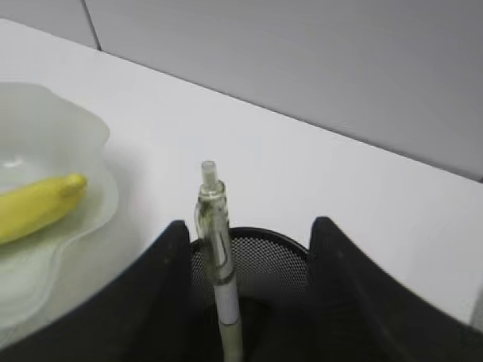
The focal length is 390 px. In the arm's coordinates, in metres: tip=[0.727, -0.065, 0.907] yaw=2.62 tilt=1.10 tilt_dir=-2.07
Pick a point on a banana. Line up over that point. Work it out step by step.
Banana: at (30, 207)
Spot straight below the gripper: (256, 356)
Offset right in the image ≈ -0.138 m
Offset up in the image ≈ 0.081 m
Image right, in the arm's axes = (cos(yaw), sin(yaw)) = (cos(2.62), sin(2.62)) = (-0.867, 0.498)
Image up, in the arm's axes = (-sin(yaw), cos(yaw)) = (-0.498, -0.867)
Move = offset right * image right + offset up * image up = -0.138 * (-0.867, 0.498) + 0.081 * (-0.498, -0.867) = (0.079, -0.139) m
New position = tip + move = (0.727, -0.065) + (0.079, -0.139) = (0.806, -0.204) m
Distance to move = sqrt(0.079^2 + (-0.139)^2) = 0.160 m
Lined up to begin with (within 0.02 m)? 0.160 >= 0.02, so no
